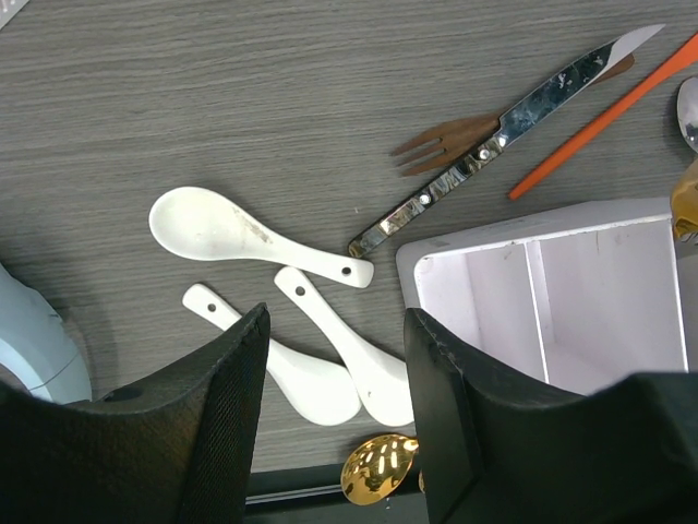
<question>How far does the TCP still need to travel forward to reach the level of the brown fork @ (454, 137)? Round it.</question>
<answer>The brown fork @ (454, 137) is 15 centimetres ahead.</answer>
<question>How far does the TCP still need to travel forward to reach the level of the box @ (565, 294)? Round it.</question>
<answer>The box @ (565, 294) is 7 centimetres ahead.</answer>
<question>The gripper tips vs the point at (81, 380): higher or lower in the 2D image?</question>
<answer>In the 2D image, the gripper tips appear higher than the point at (81, 380).</answer>
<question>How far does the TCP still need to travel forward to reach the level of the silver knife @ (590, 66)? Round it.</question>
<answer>The silver knife @ (590, 66) is 18 centimetres ahead.</answer>
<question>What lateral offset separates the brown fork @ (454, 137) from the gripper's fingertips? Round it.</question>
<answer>Approximately 7 centimetres to the right.</answer>
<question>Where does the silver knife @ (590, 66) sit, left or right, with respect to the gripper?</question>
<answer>I'd say right.</answer>
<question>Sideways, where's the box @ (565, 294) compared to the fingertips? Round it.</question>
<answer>Something like 14 centimetres to the right.</answer>
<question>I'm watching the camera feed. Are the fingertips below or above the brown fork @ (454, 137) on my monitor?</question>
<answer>The fingertips appear below the brown fork @ (454, 137) in the image.</answer>
